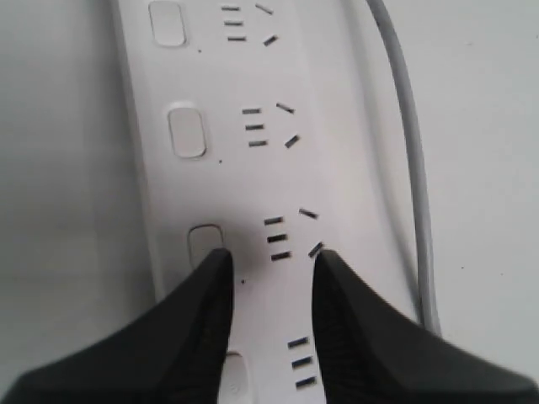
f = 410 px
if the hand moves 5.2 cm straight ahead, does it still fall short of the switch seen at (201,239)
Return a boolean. false
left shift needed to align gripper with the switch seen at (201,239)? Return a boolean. true
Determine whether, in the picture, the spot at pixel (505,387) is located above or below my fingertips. below
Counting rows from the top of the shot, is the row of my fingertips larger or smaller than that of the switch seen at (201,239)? larger
